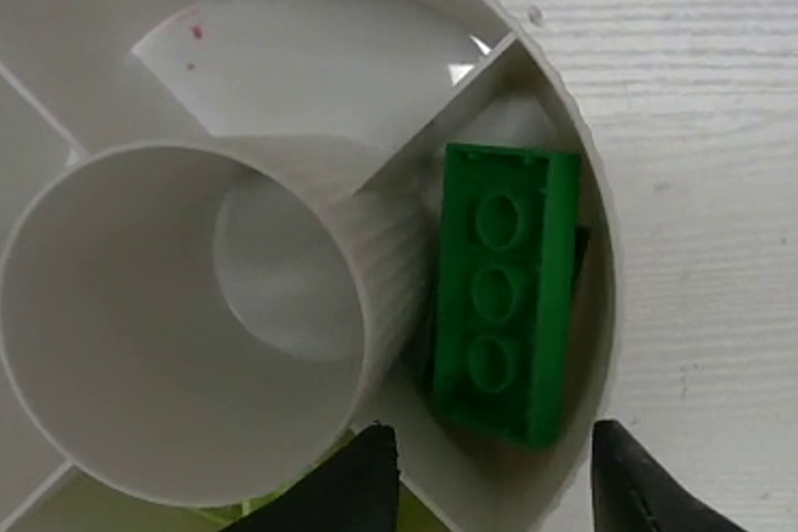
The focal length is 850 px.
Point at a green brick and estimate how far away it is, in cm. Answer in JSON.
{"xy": [507, 241], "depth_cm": 17.7}
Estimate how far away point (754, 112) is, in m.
0.243
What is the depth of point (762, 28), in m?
0.238
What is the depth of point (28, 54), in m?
0.157
